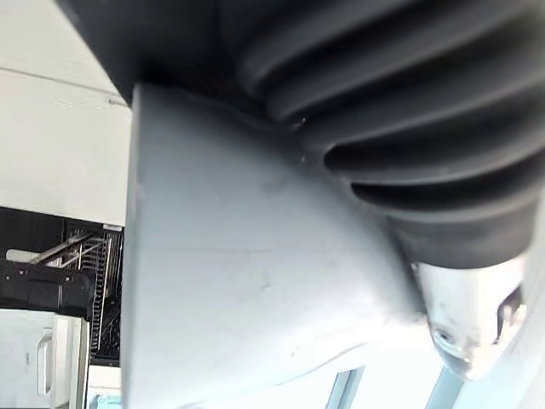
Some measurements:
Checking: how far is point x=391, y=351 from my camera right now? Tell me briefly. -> 84 millimetres or so.
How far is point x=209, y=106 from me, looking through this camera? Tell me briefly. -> 63 millimetres, roughly.
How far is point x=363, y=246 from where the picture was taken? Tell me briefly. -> Around 75 millimetres.
